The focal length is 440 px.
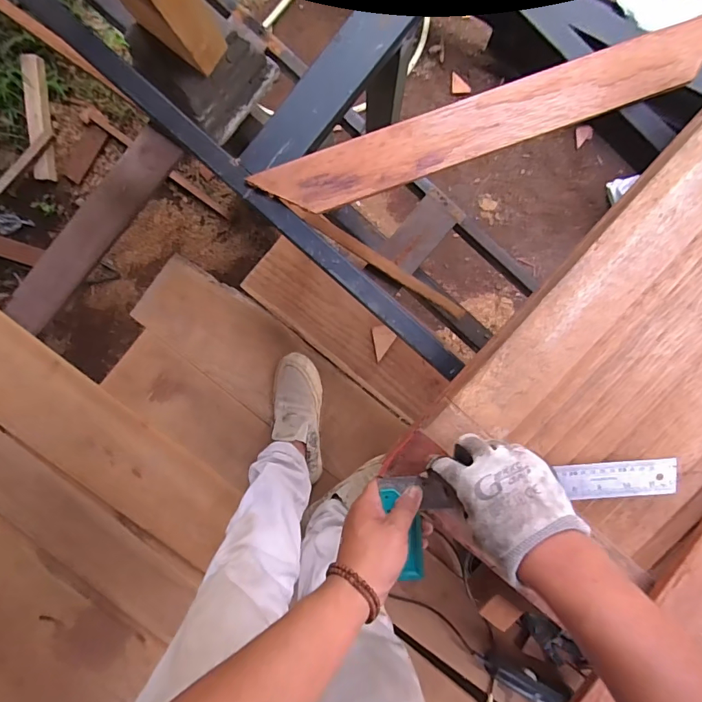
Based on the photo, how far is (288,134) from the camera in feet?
1.778

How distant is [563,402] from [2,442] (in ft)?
3.635

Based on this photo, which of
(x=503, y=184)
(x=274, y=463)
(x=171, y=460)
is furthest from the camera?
(x=503, y=184)

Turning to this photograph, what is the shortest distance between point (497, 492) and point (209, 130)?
82.7 centimetres

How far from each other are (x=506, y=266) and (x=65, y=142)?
1566 millimetres

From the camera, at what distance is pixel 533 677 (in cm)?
96.2

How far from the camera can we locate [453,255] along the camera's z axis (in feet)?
5.261

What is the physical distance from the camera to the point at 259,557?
614 millimetres

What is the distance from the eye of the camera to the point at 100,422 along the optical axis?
94.4cm

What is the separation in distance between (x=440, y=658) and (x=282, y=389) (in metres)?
0.740

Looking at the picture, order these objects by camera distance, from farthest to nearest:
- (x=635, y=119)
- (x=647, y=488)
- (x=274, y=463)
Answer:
(x=274, y=463), (x=635, y=119), (x=647, y=488)

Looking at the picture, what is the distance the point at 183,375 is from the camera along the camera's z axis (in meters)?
0.963

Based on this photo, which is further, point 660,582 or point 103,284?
point 103,284

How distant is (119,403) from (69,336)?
3.371 feet

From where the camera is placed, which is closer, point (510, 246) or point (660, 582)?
point (660, 582)

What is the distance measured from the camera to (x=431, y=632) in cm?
99.6

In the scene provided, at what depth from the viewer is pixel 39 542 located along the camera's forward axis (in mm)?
1004

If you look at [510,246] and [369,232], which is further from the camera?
[510,246]

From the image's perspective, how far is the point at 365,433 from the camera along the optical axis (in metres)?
0.959

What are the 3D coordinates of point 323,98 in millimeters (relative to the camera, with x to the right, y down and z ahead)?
(-31, -293, 531)

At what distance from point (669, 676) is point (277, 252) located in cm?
84.6

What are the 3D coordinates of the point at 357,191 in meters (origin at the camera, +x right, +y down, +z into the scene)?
(0.008, -0.186, 0.529)

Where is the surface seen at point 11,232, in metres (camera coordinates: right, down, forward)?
(-1.235, -0.428, 1.682)
